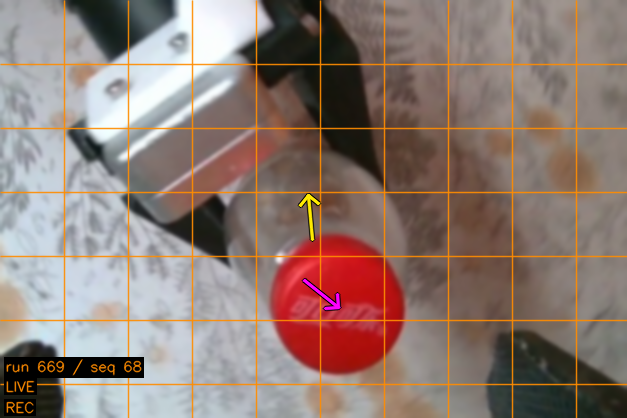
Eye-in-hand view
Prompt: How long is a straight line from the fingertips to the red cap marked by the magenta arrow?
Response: 3.3 centimeters

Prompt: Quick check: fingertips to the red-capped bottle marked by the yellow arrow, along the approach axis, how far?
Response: 8.4 centimeters

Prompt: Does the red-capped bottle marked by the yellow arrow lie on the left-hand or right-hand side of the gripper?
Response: right

